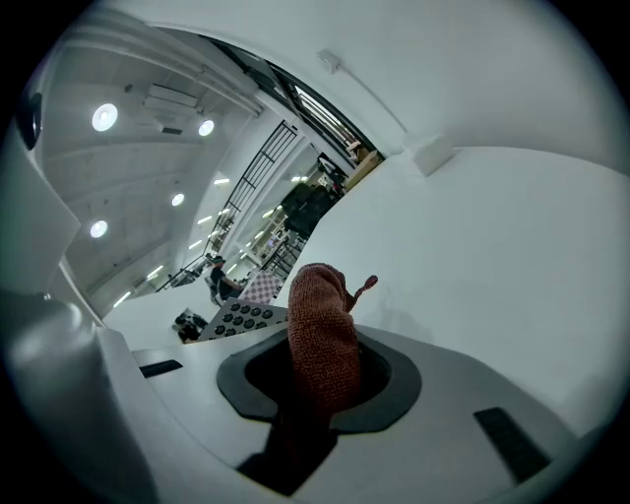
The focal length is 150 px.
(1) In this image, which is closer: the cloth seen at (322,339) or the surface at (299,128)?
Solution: It's the cloth seen at (322,339).
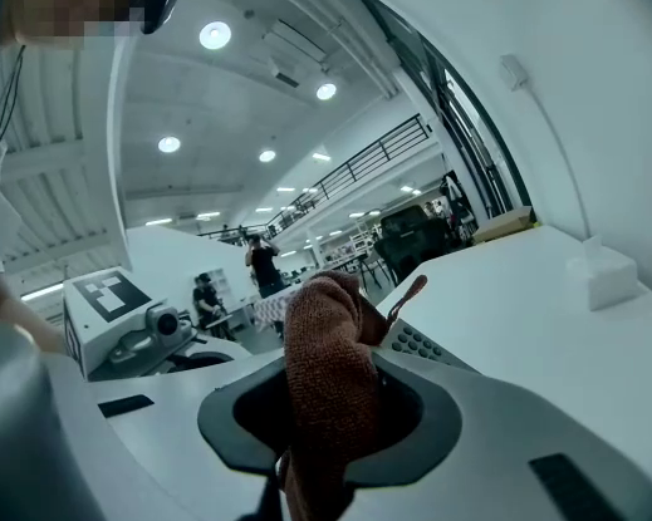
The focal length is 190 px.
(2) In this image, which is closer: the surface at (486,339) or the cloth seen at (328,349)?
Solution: It's the cloth seen at (328,349).
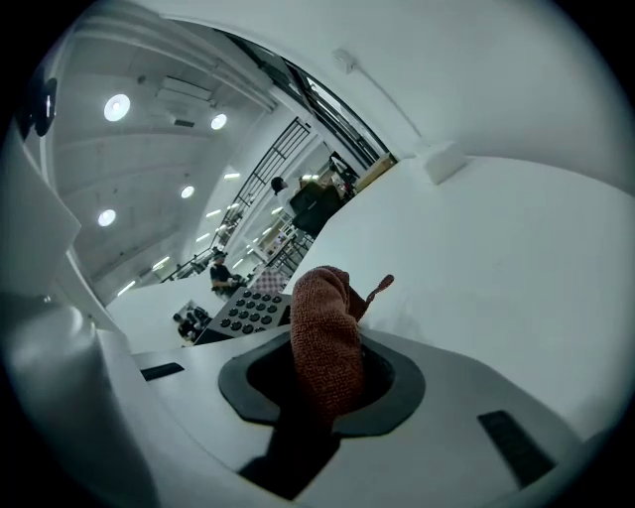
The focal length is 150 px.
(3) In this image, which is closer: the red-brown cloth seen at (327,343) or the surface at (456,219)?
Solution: It's the red-brown cloth seen at (327,343).
